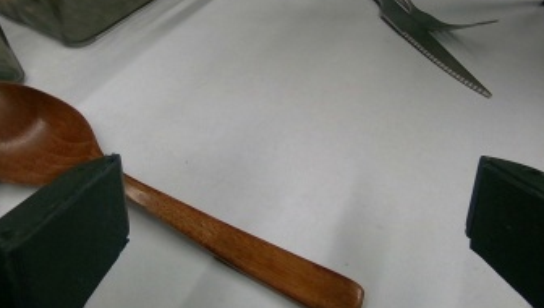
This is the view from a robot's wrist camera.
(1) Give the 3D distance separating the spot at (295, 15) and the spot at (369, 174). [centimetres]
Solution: The spot at (295, 15) and the spot at (369, 174) are 13.6 cm apart.
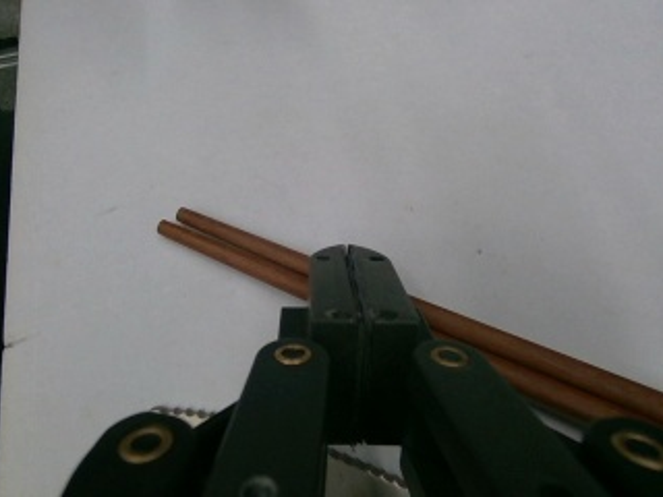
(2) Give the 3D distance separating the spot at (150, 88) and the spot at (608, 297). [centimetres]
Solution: The spot at (150, 88) and the spot at (608, 297) are 14.8 cm apart.
